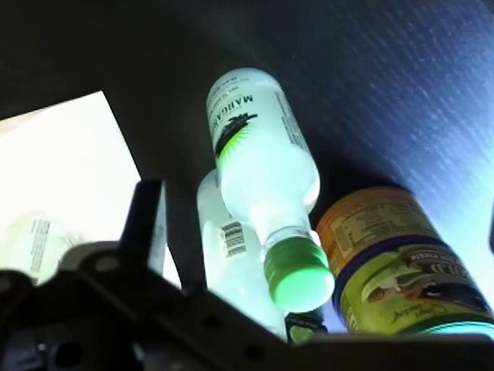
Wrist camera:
the bottle seen at column 267, row 170 or the labelled can seen at column 404, row 292 farther away ... the labelled can
the bottle seen at column 267, row 170 measured width ... 4.5 centimetres
